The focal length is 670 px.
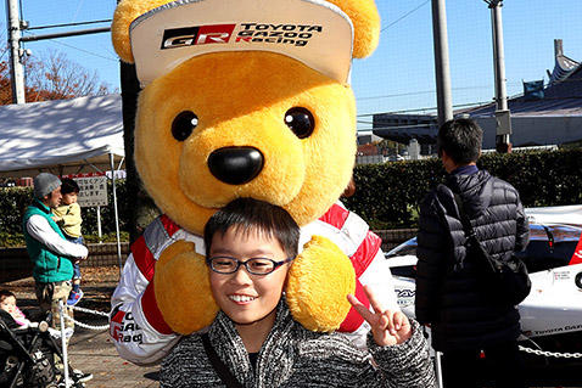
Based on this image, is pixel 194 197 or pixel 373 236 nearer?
pixel 194 197

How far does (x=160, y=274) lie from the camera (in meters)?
2.12

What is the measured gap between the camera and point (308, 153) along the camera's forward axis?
85.8 inches

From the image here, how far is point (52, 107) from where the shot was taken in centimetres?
1118

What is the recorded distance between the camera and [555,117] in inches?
1908

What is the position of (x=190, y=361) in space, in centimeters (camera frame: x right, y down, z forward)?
(-30, 50, 195)

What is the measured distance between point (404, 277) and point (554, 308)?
1.38m

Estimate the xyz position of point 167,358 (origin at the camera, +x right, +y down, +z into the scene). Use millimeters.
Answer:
(-389, 518, 2072)

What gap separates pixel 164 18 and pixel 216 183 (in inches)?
22.9

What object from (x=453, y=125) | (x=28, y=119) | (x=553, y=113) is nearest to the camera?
(x=453, y=125)

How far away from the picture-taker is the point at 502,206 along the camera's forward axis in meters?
3.78

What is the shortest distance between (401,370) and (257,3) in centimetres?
119

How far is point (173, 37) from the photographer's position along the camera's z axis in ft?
7.28

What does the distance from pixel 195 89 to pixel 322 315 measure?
88cm

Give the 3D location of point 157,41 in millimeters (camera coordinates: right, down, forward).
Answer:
(-450, -513, 2248)

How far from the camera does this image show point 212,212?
2177 mm

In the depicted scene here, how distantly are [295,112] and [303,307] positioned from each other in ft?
2.21

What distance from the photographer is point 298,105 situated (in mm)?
2241

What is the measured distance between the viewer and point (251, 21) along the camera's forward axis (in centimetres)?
217

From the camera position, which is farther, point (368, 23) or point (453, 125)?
point (453, 125)

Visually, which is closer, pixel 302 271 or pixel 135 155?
pixel 302 271

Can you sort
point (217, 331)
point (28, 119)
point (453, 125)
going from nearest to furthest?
point (217, 331), point (453, 125), point (28, 119)

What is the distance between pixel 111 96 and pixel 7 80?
1444cm
